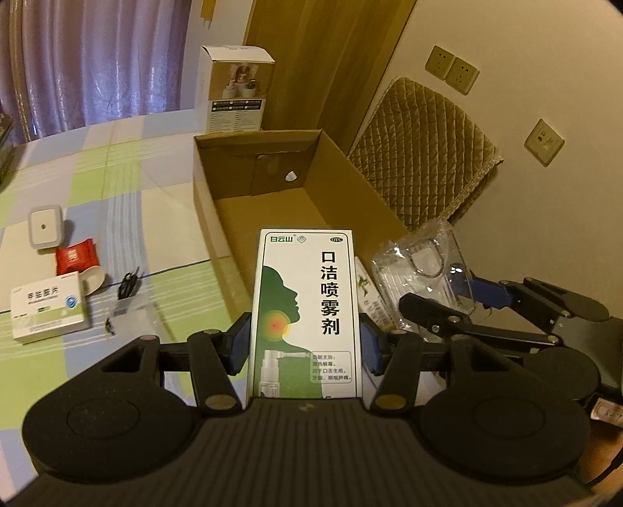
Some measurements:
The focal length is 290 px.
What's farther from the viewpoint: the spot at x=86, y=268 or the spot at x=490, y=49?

spot at x=490, y=49

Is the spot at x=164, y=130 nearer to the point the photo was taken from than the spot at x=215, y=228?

no

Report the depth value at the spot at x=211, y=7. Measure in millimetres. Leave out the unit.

683

